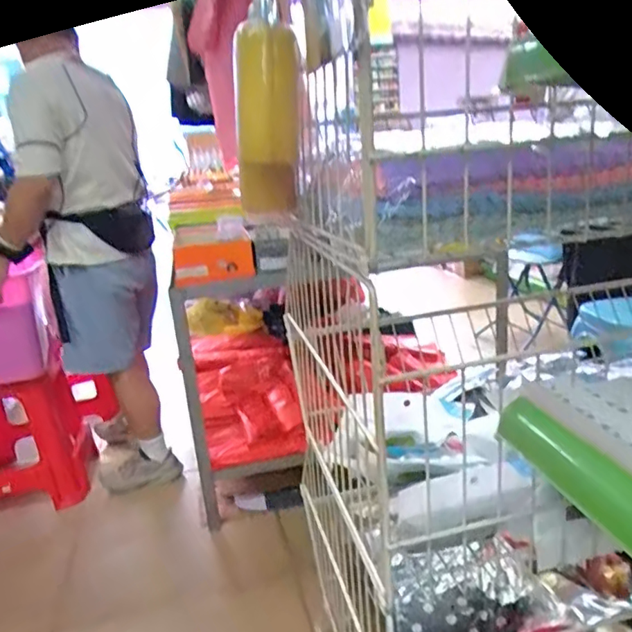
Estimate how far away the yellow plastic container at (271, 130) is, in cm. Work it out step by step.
Endpoints: (267, 21), (266, 215)
Actual size ≈ 17.8 cm
Apparent size = √((267 - 266)² + (215 - 21)²) = 194 px
Focal length ≈ 550 px
Distance from the camera = focal length · actual size / apparent size = 550 · 17.8 / 194 = 50.5 cm
